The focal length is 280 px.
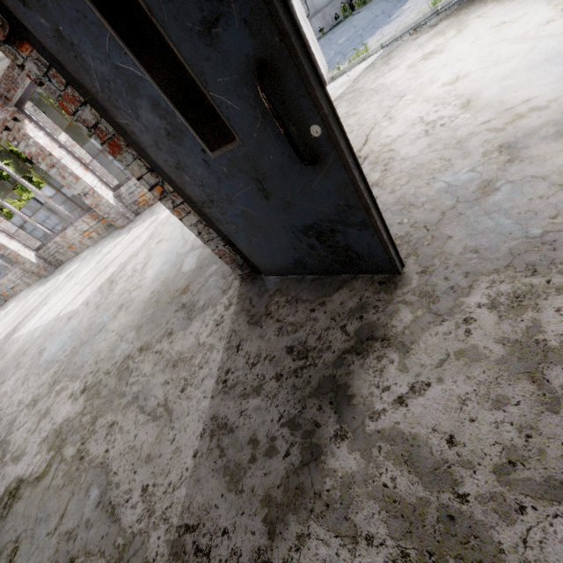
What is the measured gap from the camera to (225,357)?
2139mm

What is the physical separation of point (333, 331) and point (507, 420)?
2.90 feet

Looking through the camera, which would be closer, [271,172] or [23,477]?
[271,172]

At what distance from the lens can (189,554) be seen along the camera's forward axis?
1410mm

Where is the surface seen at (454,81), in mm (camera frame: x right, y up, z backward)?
(1657, 1919, -2699)

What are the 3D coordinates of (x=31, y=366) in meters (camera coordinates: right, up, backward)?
(-4.11, -1.39, -4.62)

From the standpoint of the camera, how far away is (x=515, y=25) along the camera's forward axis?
106 inches

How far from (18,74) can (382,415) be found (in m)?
7.66

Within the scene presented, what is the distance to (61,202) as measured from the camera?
2642 centimetres

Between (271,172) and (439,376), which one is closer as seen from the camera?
(439,376)

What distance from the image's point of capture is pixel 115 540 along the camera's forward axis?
5.58ft

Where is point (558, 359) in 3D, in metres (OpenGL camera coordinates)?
(1.07, -0.30, -1.08)

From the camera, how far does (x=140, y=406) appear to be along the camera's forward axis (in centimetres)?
236

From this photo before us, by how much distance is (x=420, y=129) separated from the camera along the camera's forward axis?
252 cm

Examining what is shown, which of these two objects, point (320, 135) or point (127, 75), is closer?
point (320, 135)

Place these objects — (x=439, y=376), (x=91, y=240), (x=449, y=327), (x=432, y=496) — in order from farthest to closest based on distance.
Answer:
(x=91, y=240), (x=449, y=327), (x=439, y=376), (x=432, y=496)

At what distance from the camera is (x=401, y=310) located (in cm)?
157

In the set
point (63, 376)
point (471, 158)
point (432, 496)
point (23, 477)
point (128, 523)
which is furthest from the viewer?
point (63, 376)

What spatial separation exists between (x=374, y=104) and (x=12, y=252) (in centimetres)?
1083

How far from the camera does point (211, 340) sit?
236 cm

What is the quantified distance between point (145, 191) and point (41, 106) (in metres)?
28.5

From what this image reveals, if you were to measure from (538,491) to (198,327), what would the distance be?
2.33 meters

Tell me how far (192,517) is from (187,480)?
19 cm
